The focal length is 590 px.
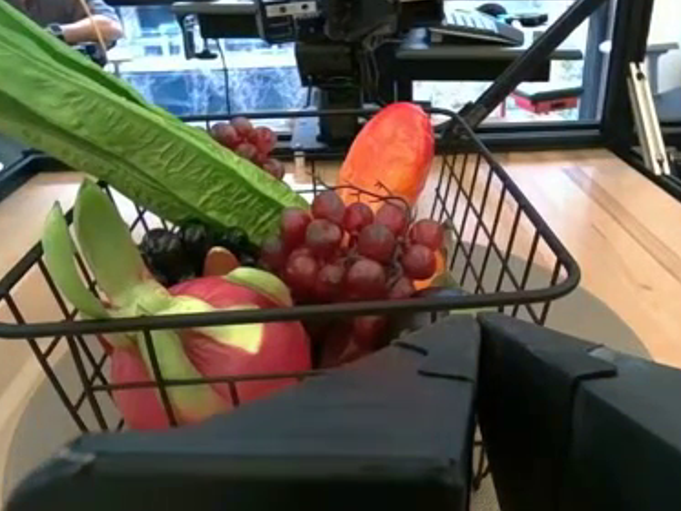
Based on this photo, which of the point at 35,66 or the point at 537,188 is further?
the point at 537,188

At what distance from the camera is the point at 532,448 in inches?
2.86

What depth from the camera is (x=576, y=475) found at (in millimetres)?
62

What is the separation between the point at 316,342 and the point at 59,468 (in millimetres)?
262

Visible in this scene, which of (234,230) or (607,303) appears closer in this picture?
(234,230)

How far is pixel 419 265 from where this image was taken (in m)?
0.31

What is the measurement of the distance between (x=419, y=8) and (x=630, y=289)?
1.146ft

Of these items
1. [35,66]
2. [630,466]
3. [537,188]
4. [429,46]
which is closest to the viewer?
[630,466]

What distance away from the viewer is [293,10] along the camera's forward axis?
0.55m

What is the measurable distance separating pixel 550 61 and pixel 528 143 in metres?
0.11

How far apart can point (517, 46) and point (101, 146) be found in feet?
2.94

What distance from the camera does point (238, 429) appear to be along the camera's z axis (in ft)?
0.16

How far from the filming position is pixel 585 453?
60mm

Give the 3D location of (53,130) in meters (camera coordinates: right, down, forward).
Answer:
(-0.145, -0.064, 0.321)

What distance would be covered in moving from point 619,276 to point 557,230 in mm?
89

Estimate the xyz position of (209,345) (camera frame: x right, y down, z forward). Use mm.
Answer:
(-55, 38, 264)

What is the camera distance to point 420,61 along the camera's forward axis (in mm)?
1012

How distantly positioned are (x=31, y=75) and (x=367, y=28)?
31.0 cm

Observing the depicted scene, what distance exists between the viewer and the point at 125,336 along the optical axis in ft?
0.85

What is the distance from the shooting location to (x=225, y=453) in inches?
1.68

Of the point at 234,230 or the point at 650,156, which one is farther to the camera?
the point at 650,156

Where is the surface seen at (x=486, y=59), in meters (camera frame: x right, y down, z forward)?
(0.258, -0.347, 1.008)

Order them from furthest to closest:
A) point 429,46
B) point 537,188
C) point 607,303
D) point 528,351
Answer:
point 429,46
point 537,188
point 607,303
point 528,351
